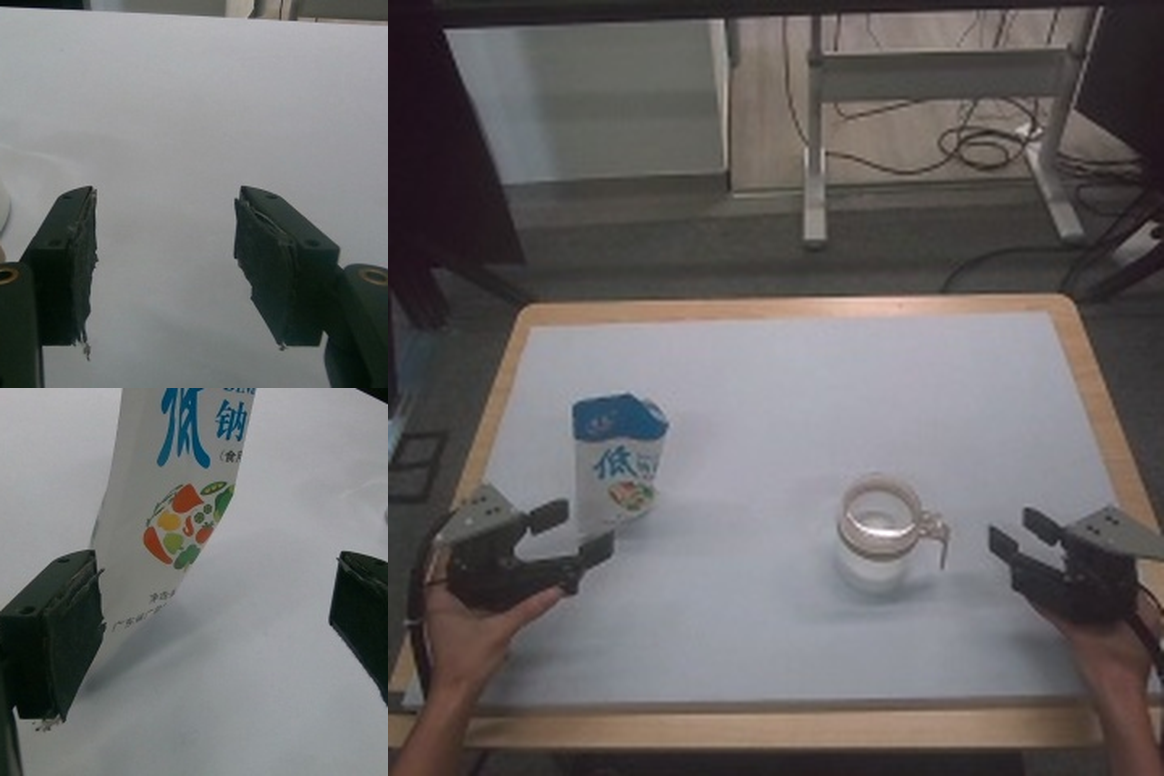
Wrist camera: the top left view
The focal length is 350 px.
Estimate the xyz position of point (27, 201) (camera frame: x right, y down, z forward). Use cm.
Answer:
(-9.2, 0.4, 18.3)

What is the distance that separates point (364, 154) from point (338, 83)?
88mm

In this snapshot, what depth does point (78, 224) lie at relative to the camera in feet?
0.265

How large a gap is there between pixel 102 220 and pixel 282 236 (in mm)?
116

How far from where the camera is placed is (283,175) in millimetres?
203

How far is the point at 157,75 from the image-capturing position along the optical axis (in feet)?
0.975

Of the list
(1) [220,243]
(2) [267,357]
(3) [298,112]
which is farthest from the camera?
(3) [298,112]

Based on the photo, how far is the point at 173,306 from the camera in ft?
0.469

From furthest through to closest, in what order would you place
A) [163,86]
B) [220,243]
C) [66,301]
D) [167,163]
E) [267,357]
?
[163,86] → [167,163] → [220,243] → [267,357] → [66,301]

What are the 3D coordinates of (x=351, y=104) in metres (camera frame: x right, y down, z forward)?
(0.105, -0.061, 0.258)

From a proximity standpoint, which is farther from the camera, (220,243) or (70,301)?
(220,243)

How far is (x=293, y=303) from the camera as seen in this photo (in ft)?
0.248

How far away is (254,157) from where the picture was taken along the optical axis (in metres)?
0.215

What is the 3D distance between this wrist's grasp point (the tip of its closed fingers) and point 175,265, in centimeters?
5.1

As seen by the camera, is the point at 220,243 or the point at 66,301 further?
the point at 220,243

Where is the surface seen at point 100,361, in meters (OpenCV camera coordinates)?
(-0.034, 0.062, 0.125)

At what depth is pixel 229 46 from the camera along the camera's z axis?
340 mm

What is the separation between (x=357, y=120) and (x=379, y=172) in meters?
0.051

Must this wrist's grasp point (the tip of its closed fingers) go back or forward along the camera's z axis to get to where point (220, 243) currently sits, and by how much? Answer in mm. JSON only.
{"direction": "forward", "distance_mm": 56}

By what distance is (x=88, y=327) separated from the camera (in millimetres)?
134

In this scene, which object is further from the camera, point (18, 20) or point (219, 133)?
point (18, 20)

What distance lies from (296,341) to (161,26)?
38.0 centimetres

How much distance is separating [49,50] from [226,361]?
34.0cm

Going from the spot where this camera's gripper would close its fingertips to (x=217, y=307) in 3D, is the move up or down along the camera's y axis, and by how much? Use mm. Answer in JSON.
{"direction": "down", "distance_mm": 37}

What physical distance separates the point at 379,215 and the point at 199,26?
286mm

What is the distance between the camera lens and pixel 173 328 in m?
0.136

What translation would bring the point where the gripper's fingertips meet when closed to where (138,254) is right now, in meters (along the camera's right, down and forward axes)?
(-0.016, 0.020, 0.049)
